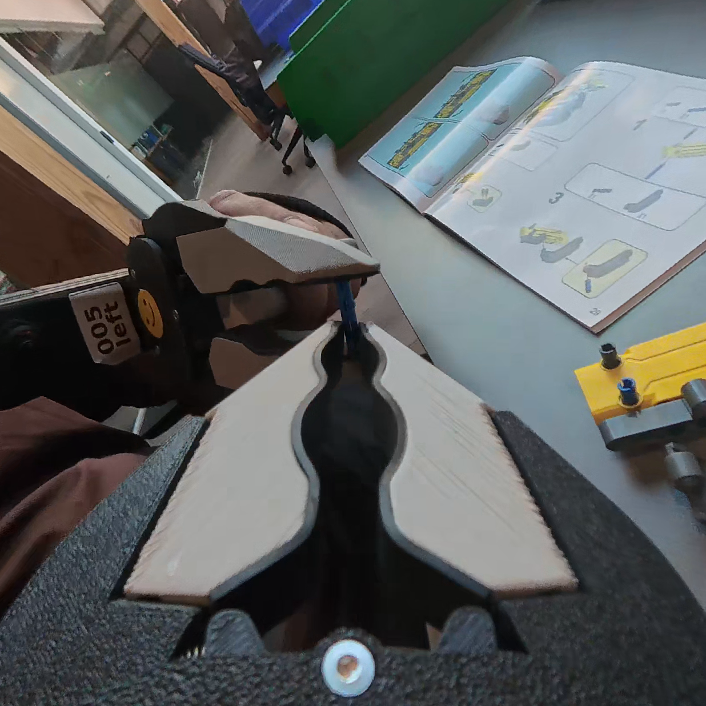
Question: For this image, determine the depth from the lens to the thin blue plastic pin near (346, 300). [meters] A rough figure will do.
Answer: 0.15

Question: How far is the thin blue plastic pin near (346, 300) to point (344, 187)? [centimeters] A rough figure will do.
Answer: 37

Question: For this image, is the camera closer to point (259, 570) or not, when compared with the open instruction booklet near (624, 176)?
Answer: Yes

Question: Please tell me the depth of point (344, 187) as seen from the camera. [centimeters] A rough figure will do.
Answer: 48

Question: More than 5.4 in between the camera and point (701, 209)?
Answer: Yes

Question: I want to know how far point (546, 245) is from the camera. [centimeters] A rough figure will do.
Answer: 23

